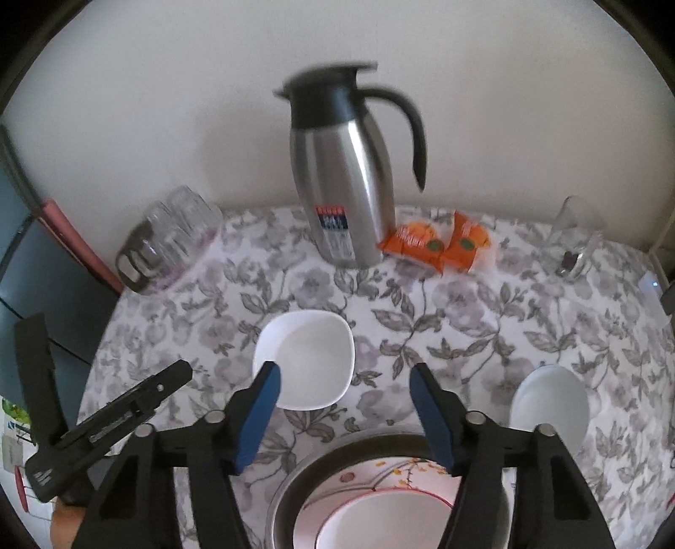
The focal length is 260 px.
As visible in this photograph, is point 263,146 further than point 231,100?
Yes

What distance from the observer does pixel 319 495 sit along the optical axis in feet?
0.618

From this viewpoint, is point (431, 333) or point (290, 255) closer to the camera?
point (431, 333)

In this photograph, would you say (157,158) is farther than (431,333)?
Yes

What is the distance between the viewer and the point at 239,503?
0.230 meters

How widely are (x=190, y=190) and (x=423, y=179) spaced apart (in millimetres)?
500

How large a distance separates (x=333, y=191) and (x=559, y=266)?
1.164ft

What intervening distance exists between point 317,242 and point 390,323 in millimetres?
160

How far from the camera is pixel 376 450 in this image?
200mm

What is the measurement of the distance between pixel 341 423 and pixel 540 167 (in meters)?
0.510

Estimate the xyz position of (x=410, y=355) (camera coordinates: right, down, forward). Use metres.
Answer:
(0.082, 0.070, 0.300)

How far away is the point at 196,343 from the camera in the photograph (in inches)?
14.44

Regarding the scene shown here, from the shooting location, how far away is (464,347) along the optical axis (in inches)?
11.48

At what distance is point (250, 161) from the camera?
1.453 feet

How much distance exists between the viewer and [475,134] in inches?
12.28

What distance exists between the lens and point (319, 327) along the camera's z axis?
298mm

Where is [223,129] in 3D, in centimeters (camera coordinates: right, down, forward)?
(-22.7, -32.3, 38.2)

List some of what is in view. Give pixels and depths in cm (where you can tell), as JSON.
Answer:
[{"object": "round white bowl", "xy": [549, 406], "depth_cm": 20.7}, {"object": "glass mug", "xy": [574, 237]}, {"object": "steel jug", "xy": [342, 178], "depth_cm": 27.0}, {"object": "metal basin", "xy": [338, 452], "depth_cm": 20.3}, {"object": "white square bowl", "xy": [308, 355], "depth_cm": 31.8}]
